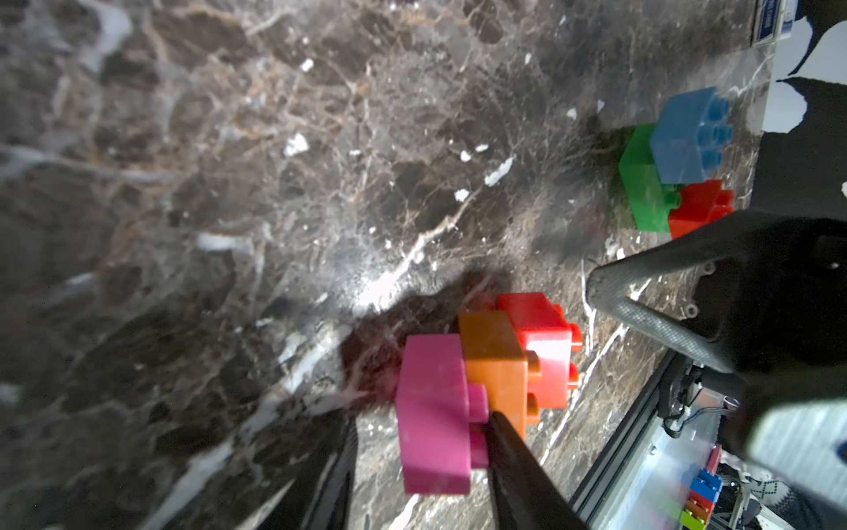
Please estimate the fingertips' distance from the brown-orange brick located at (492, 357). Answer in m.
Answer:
The brown-orange brick located at (492, 357) is 0.032 m away.
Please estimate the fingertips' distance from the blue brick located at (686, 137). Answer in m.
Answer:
The blue brick located at (686, 137) is 0.179 m away.
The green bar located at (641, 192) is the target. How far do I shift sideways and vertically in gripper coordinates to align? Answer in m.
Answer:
To line the gripper up with the green bar located at (641, 192) in its own frame, it should move 0.145 m right and 0.037 m up.
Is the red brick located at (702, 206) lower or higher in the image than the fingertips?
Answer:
The red brick located at (702, 206) is higher in the image.
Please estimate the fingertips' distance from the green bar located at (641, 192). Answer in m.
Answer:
The green bar located at (641, 192) is 0.195 m away.
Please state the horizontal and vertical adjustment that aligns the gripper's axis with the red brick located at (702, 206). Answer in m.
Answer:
The alignment correction needed for the red brick located at (702, 206) in the end effector's frame is 0.180 m right and 0.031 m up.
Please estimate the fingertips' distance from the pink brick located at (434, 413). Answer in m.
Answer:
The pink brick located at (434, 413) is 0.020 m away.
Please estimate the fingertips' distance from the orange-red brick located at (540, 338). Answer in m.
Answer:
The orange-red brick located at (540, 338) is 0.051 m away.
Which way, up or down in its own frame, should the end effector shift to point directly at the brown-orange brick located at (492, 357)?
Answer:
In the gripper frame, pointing straight at the brown-orange brick located at (492, 357) requires the gripper to move up.
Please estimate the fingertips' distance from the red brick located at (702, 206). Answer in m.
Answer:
The red brick located at (702, 206) is 0.217 m away.
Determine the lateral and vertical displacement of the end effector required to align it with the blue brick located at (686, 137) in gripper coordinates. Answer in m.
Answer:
The in-plane displacement from the gripper axis to the blue brick located at (686, 137) amounts to 0.135 m right and 0.071 m up.
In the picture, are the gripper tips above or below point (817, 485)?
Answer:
In the picture, the gripper tips are above point (817, 485).
